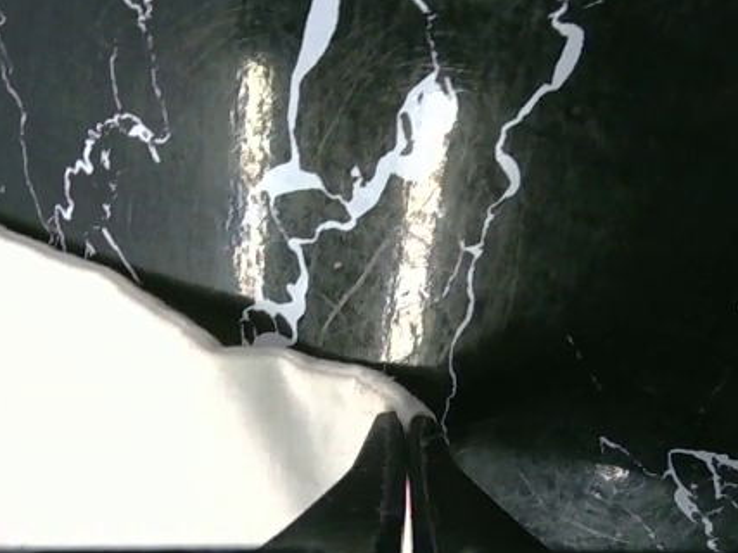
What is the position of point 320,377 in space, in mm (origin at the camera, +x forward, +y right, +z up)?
(159, -11, -24)

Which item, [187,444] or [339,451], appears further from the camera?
[187,444]

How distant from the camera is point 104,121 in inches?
6.74

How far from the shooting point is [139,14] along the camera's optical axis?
154 mm

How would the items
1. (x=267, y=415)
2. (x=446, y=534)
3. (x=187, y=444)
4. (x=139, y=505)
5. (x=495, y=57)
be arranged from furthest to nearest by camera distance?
1. (x=139, y=505)
2. (x=187, y=444)
3. (x=267, y=415)
4. (x=495, y=57)
5. (x=446, y=534)

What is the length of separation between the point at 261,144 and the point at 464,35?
0.05 meters

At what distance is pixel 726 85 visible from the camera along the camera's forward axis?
0.10 meters

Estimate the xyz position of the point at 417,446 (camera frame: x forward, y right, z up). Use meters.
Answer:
(0.116, 0.008, -0.030)

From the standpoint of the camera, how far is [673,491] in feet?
0.41

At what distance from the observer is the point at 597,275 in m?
0.12

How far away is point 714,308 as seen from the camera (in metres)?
0.11

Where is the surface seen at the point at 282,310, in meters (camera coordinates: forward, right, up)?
(0.162, -0.020, -0.008)

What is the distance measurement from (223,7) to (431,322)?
0.249 feet

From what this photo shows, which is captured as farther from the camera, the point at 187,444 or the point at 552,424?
the point at 187,444

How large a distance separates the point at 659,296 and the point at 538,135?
1.38 inches

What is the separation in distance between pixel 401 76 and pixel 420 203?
2.3 cm

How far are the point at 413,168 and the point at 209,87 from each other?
0.166ft

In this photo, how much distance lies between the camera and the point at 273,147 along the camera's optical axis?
0.15 meters

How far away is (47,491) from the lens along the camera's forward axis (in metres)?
0.25

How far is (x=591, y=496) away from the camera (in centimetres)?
13.5

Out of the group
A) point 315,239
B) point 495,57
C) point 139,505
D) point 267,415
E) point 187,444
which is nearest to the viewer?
point 495,57

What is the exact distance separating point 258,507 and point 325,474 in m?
0.03

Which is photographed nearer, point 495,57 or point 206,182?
point 495,57
